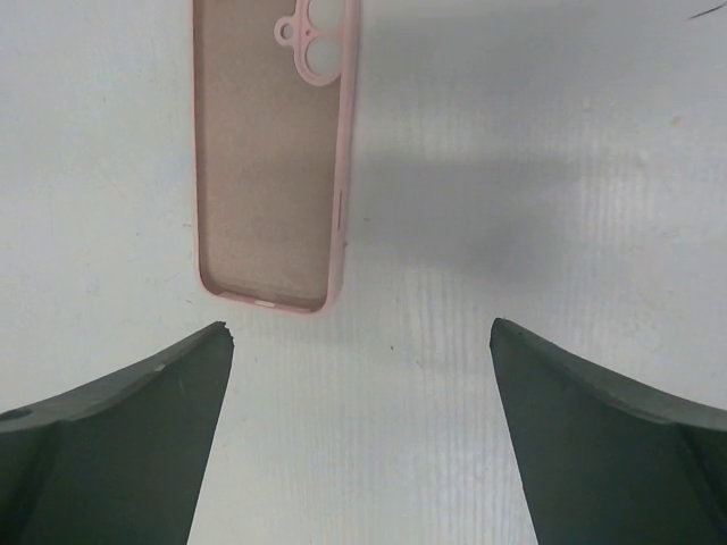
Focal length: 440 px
How much farther pixel (56, 357) is than pixel (424, 449) from the camera: 5.5 cm.
How much farther pixel (195, 340) is than pixel (140, 384) from the camera: 3.2 cm.
How much farther pixel (205, 374) is than pixel (22, 416) from the camera: 5.2 cm.
From where the picture was taken, pixel (365, 99) is about 20.1 cm away.
